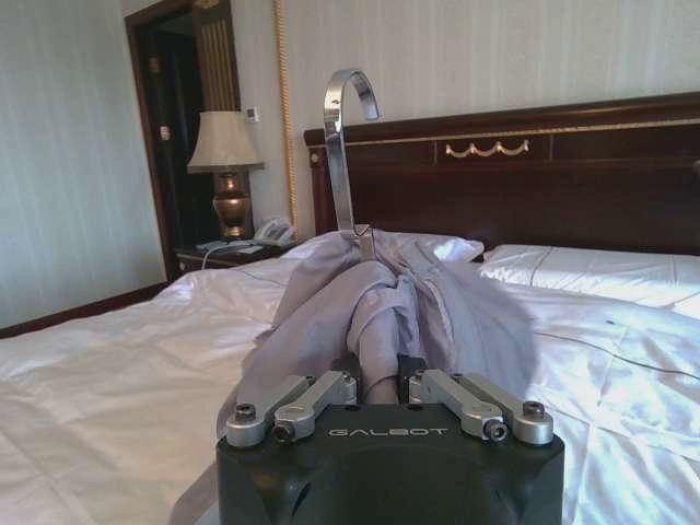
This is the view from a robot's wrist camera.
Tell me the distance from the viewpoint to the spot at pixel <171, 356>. 42.1in
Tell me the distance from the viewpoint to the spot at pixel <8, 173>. 107.3in
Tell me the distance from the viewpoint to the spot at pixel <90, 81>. 119.7in
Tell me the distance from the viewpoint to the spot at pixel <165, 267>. 143.5in
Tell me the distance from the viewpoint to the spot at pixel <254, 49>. 97.6in
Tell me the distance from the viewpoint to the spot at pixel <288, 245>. 92.0in
